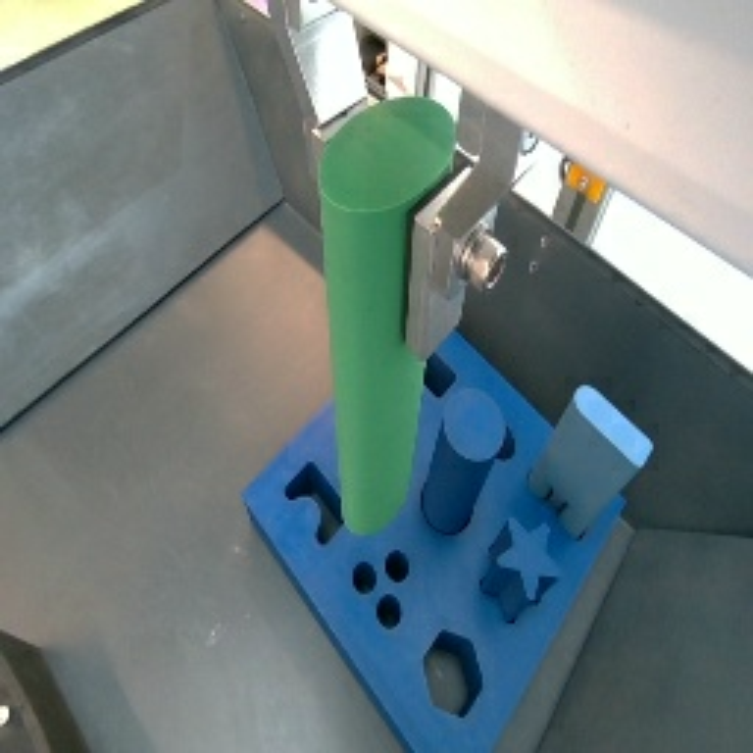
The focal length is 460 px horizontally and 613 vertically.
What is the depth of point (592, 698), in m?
0.347
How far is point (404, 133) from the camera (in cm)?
12.6
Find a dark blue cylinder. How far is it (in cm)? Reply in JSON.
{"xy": [472, 433], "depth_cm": 29.4}
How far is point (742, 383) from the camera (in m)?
0.332
